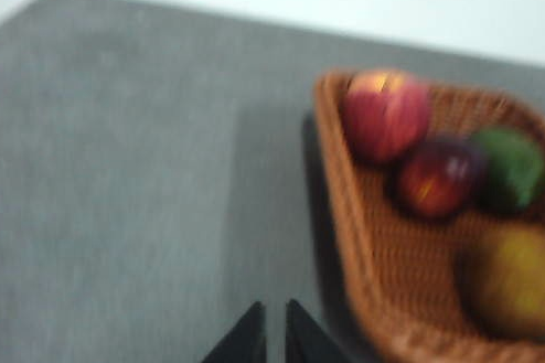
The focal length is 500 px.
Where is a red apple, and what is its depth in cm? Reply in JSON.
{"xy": [386, 104], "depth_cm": 36.6}
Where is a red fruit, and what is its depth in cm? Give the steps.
Pixel: (440, 175)
Opposite edges: (409, 208), (472, 144)
Apparent size = sqrt((472 - 409)^2 + (208 - 144)^2) = 90 px
Real size ≈ 6.0 cm
Depth = focal length * real size / apparent size = 500 * 6.0 / 90 = 33.3 cm
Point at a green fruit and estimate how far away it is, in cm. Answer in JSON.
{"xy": [516, 173], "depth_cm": 35.1}
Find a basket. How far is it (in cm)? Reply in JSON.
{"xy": [396, 256], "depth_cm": 32.5}
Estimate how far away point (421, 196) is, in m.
0.336
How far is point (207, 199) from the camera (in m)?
0.357
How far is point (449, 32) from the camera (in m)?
0.709
